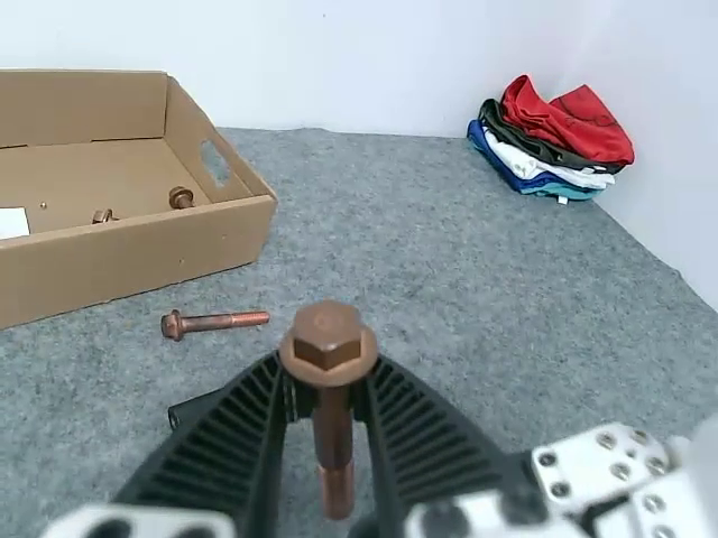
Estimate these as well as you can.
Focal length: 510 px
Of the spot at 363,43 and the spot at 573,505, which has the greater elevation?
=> The spot at 573,505
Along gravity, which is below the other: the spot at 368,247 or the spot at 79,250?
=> The spot at 368,247
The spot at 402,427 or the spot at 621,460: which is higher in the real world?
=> The spot at 402,427
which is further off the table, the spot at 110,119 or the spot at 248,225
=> The spot at 248,225
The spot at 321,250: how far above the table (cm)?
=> 0.0 cm
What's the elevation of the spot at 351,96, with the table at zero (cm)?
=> 4.5 cm
